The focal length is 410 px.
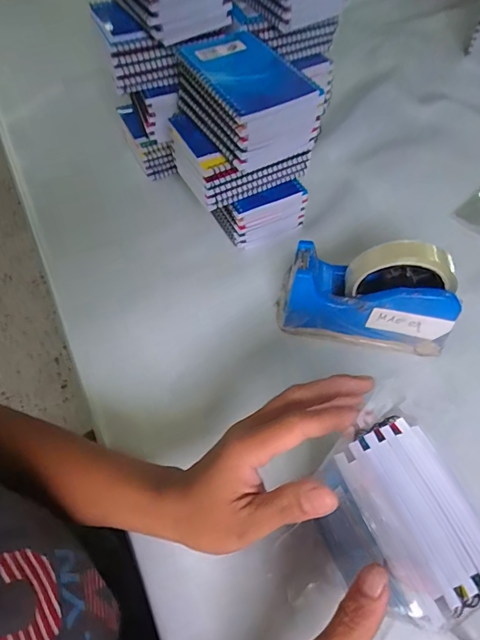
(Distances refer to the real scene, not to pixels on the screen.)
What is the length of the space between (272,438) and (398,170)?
0.474 meters

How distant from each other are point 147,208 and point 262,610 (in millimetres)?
502

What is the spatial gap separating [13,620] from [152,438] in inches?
7.28

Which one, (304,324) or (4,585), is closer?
(4,585)

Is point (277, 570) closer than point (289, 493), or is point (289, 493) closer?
point (289, 493)

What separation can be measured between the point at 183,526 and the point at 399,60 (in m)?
0.790

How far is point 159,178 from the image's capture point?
0.562 meters

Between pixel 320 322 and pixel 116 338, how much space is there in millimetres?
222

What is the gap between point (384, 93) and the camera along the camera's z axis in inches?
25.60

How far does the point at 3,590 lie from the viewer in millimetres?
197

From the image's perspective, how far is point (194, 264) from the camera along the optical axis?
0.486 m

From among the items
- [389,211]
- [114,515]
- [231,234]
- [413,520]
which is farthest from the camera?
[389,211]

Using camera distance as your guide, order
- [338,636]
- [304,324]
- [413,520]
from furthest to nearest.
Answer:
[304,324], [413,520], [338,636]

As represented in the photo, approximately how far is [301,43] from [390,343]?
1.199 feet

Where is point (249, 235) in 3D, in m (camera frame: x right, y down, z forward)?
(0.012, -0.098, 0.477)

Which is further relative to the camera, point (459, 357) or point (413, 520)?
point (459, 357)

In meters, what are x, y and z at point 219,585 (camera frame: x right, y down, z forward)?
(-0.016, 0.197, 0.306)

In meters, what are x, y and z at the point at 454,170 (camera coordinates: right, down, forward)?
(0.295, -0.204, 0.564)

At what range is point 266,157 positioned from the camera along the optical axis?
1.310 feet

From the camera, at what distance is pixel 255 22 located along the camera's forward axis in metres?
0.450

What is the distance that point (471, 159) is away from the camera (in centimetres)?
57.3

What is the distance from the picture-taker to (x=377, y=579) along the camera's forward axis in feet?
0.665

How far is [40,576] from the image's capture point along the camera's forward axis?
218 mm
